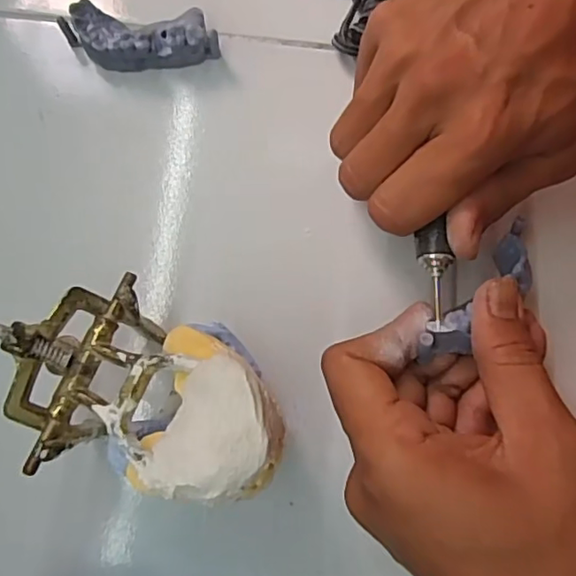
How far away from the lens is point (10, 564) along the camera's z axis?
1.191 ft

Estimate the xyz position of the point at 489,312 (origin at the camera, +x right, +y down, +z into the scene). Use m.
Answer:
(0.079, 0.008, 0.232)

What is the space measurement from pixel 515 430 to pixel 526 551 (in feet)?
0.126

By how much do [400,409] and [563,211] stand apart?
0.153 m

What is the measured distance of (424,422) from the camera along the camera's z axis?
0.709 ft

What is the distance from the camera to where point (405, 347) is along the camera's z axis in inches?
9.40

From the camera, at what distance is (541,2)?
0.228m

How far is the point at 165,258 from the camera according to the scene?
12.08 inches

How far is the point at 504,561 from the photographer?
195 millimetres

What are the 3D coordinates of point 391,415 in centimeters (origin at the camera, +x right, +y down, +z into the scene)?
(3.7, 4.4, 21.5)

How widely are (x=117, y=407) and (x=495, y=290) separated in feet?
0.494

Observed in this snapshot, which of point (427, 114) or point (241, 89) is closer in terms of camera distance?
point (427, 114)

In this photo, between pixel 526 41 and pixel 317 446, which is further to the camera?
pixel 317 446

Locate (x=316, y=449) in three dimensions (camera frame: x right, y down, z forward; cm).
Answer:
(1.2, 7.1, 26.9)

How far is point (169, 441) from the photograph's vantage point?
20.2cm

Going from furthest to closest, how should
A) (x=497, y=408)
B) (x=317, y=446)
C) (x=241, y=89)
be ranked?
1. (x=241, y=89)
2. (x=317, y=446)
3. (x=497, y=408)

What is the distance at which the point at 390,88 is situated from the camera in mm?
238

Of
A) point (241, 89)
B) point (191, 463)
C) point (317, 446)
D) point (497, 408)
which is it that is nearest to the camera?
point (191, 463)

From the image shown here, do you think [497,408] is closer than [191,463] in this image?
No

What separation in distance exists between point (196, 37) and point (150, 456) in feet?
0.651

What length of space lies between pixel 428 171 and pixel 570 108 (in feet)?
0.202

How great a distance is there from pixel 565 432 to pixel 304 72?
0.208 metres

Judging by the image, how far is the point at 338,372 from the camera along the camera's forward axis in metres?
0.233
